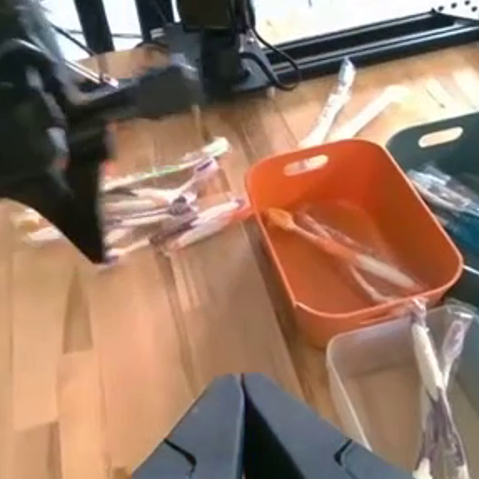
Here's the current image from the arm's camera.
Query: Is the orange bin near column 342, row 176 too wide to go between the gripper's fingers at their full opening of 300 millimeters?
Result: No.
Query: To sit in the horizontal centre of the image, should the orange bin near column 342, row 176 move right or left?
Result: Left.
